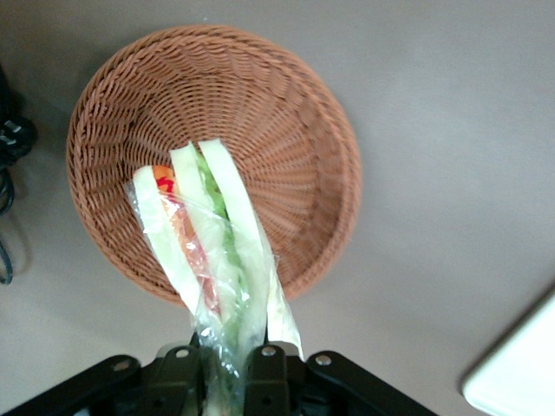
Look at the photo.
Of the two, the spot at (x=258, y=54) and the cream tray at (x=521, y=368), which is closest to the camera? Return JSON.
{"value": "spot at (x=258, y=54)"}
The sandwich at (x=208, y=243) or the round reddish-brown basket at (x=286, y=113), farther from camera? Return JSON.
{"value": "round reddish-brown basket"}
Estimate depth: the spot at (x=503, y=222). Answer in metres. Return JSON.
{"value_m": 0.382}
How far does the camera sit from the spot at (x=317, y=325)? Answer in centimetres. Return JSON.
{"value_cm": 45.0}
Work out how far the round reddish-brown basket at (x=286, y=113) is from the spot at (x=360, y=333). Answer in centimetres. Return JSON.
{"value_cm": 30.2}
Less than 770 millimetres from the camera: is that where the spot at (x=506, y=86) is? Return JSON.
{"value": true}
